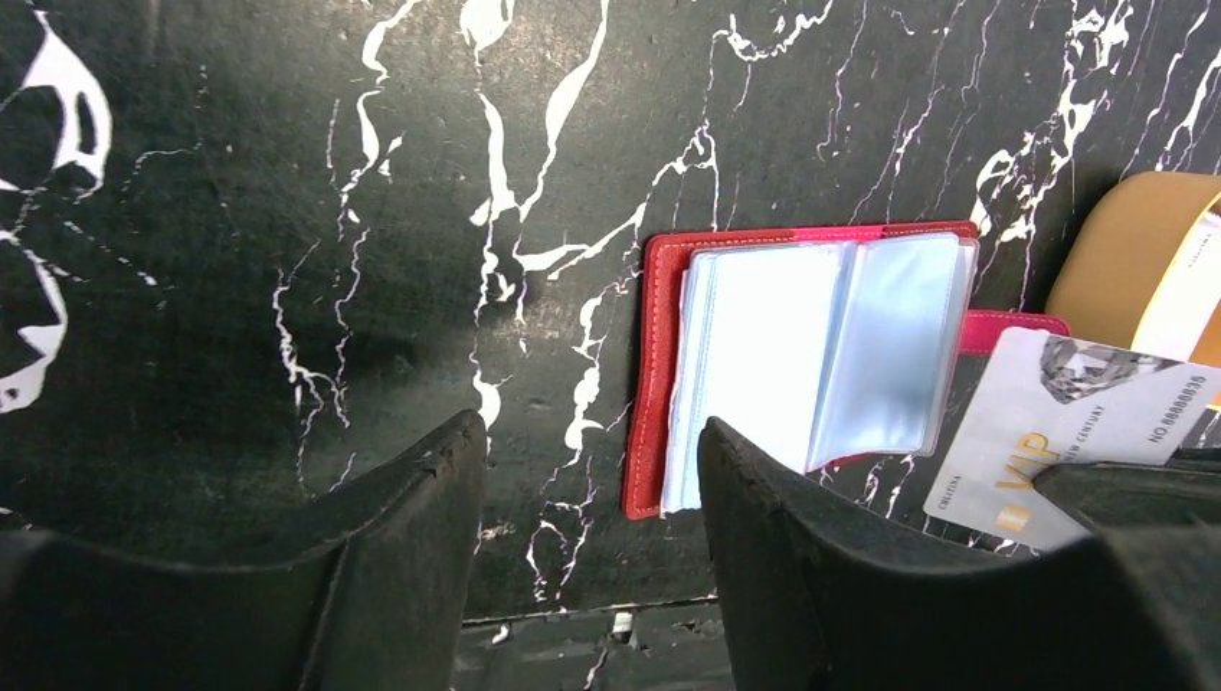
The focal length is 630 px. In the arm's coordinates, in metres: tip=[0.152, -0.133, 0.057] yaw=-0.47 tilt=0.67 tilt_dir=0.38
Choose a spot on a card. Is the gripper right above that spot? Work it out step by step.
Card: pixel (1079, 402)
Spot straight below the gripper: (522, 360)
Error right in the image ≈ 0.146 m
Error up in the image ≈ -0.012 m
Image right, in the arm's axes = (cos(yaw), sin(yaw)) = (cos(-0.47), sin(-0.47)) = (0.892, -0.453)
Image up, in the arm's axes = (-sin(yaw), cos(yaw)) = (0.453, 0.892)
Move = error right * image right + error up * image up = 0.146 * (0.892, -0.453) + (-0.012) * (0.453, 0.892) = (0.125, -0.077) m
New position = tip + move = (0.152, -0.133) + (0.125, -0.077) = (0.277, -0.210) m
Distance to move = sqrt(0.125^2 + (-0.077)^2) = 0.147 m
Lined up (within 0.02 m)? 0.147 >= 0.02, so no
